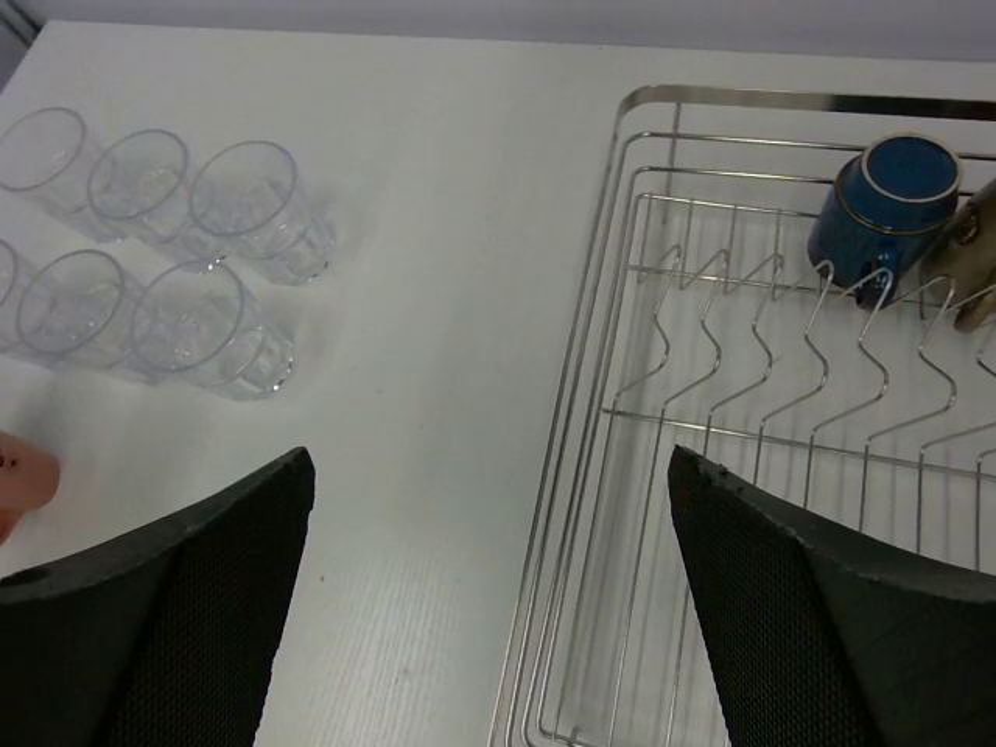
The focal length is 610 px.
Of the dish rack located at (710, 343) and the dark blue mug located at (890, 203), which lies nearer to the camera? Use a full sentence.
In the depth comparison of the dish rack located at (710, 343) and the dark blue mug located at (890, 203), the closer one is the dark blue mug.
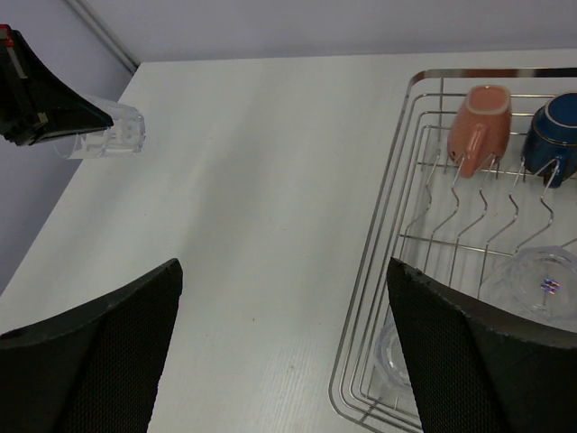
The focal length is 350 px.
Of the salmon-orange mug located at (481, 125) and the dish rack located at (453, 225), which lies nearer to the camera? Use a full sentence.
In the depth comparison of the salmon-orange mug located at (481, 125) and the dish rack located at (453, 225), the closer one is the salmon-orange mug.
